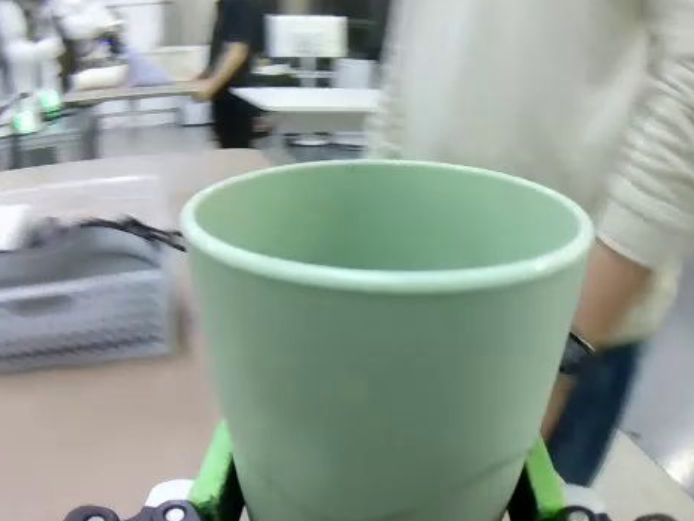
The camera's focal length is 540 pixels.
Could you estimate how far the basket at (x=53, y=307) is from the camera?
366 mm

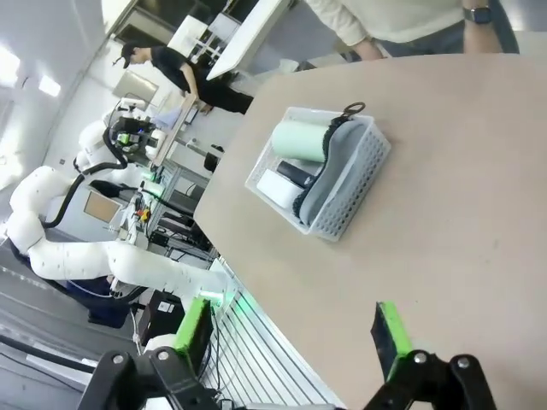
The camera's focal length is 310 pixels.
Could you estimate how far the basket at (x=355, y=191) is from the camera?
484 mm

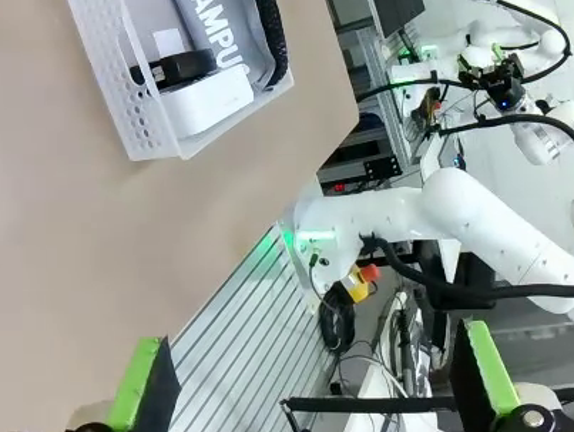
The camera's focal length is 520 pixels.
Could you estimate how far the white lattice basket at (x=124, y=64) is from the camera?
448 mm

